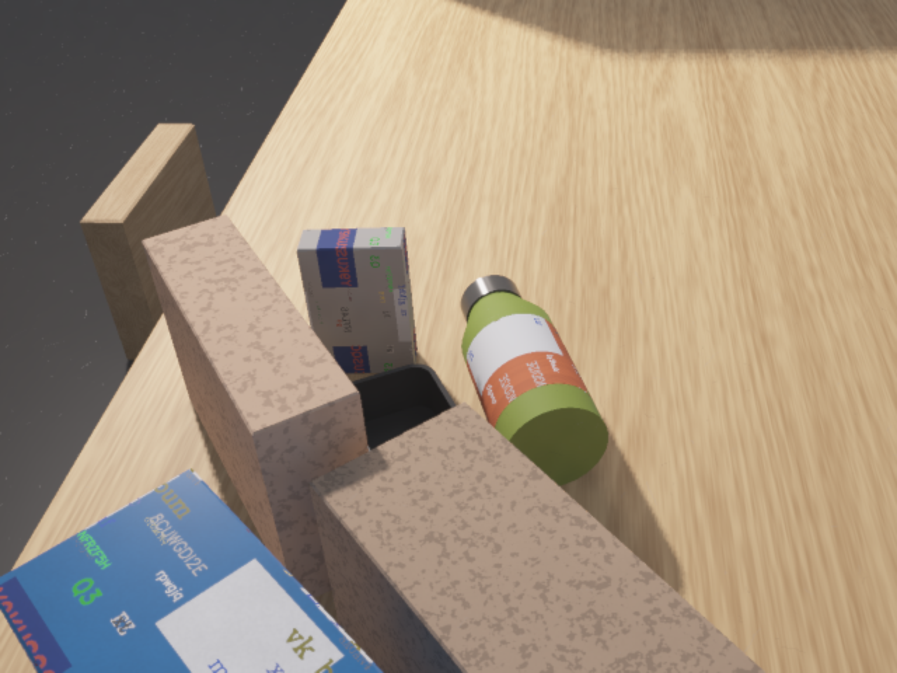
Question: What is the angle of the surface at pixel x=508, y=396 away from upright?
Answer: 48°.

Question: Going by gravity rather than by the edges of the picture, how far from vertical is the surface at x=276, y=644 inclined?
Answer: 90°.

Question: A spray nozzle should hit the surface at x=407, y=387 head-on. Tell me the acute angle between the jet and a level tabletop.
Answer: 0°.

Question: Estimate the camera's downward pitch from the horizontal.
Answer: 38°.

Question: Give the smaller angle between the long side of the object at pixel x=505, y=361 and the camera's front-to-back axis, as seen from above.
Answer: 10°.

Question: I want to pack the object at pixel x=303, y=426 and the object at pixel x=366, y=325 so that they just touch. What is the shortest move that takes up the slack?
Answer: 2.3 centimeters.

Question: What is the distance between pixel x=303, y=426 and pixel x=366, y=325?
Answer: 13.9 centimeters.

